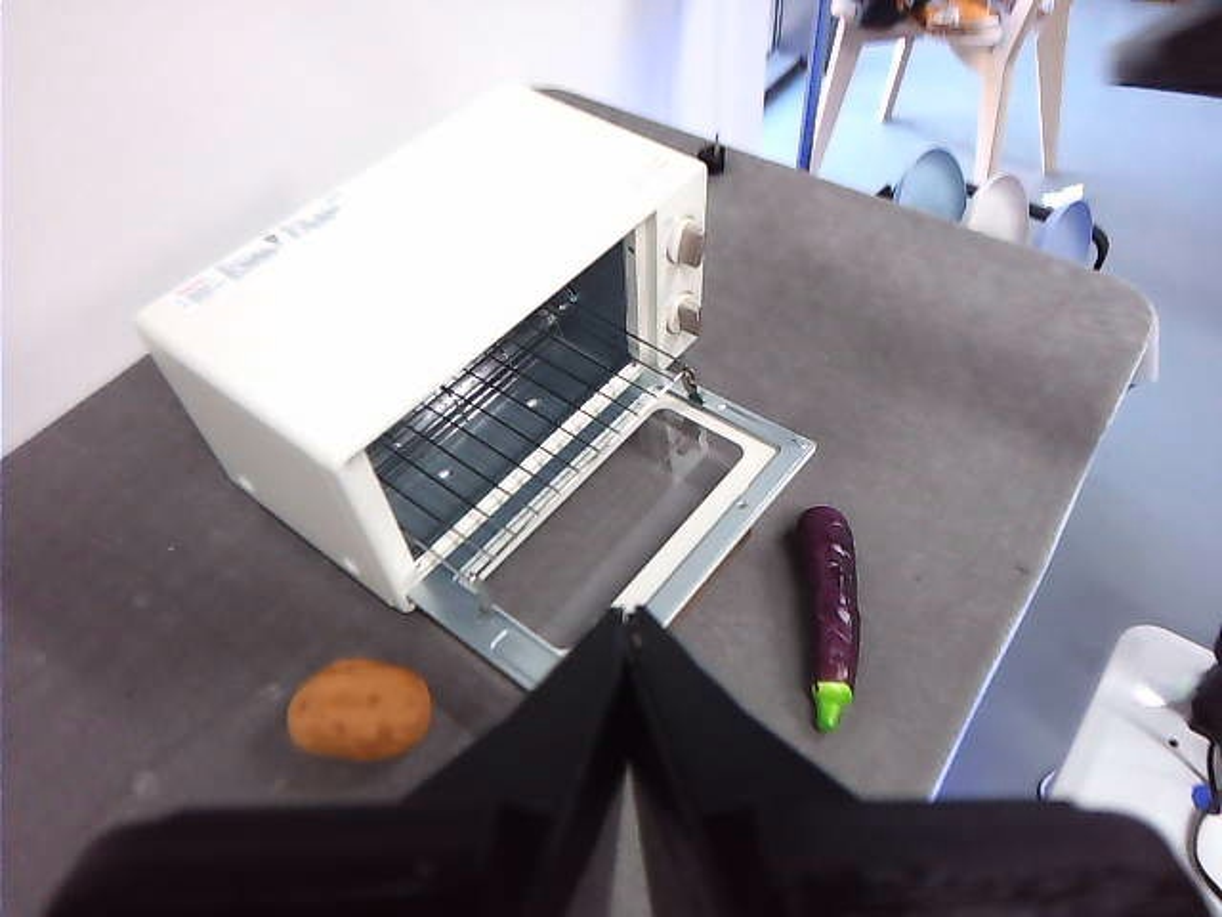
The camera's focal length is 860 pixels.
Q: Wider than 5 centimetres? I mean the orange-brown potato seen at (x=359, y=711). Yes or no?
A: Yes.
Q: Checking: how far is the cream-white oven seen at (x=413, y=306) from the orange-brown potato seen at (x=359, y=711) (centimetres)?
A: 26.0 centimetres.
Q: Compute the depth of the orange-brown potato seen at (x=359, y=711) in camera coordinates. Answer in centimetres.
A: 55.2 centimetres.
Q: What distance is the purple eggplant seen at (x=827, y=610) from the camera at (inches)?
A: 23.8 inches.
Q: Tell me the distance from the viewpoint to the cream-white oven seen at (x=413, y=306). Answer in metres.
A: 0.552 metres.
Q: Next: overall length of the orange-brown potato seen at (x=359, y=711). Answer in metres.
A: 0.094 metres.
